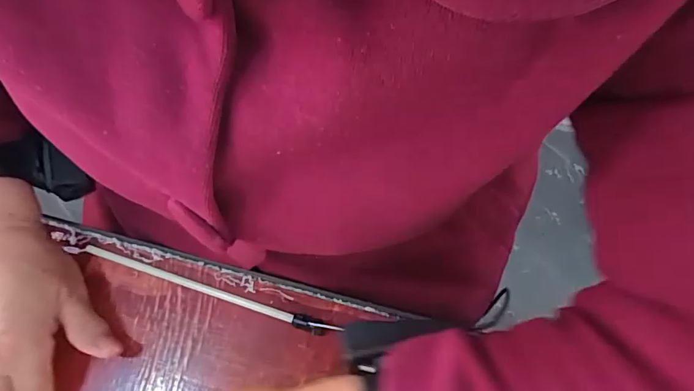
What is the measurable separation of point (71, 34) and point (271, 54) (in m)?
0.08

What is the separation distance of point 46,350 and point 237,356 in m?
0.12

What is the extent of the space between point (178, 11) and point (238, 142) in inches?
2.08

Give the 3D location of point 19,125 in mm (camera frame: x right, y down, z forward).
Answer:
(-242, -51, 325)

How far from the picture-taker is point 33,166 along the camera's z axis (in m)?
0.33

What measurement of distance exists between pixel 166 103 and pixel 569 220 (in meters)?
1.02

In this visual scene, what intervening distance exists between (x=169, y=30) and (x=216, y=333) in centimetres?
23.1

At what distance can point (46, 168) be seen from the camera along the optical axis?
33.2 cm

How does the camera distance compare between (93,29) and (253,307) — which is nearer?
(93,29)

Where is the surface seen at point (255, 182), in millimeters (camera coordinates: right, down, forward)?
(-40, -5, 190)

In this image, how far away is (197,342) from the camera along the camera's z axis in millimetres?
324

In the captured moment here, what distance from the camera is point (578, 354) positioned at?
7.55 inches

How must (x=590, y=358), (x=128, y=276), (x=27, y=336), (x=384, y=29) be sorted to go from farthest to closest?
(x=128, y=276) > (x=27, y=336) > (x=590, y=358) > (x=384, y=29)

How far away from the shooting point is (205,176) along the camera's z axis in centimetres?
18.3

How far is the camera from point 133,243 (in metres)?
0.35

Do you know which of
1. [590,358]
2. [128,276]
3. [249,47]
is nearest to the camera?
[249,47]

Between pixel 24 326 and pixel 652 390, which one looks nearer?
pixel 652 390

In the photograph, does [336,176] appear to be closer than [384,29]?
No

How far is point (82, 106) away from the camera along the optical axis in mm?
182

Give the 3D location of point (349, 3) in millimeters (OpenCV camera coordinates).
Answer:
(1, -59, 136)

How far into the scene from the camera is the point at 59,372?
0.30 metres

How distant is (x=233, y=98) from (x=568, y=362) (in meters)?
0.18

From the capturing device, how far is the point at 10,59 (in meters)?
0.18
